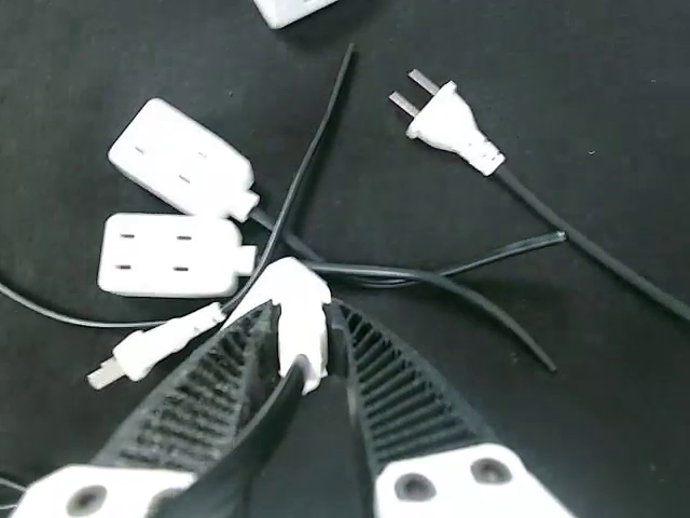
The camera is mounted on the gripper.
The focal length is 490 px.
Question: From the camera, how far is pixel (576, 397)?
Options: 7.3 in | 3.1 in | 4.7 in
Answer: 7.3 in

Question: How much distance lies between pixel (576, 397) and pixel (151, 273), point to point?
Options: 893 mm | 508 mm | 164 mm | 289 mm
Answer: 164 mm

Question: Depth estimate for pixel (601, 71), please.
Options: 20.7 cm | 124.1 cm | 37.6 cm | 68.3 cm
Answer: 20.7 cm

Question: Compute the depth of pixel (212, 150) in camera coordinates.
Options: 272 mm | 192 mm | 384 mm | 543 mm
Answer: 192 mm

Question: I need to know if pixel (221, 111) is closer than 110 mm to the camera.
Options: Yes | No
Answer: No

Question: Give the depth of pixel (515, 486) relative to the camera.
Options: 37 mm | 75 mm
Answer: 75 mm

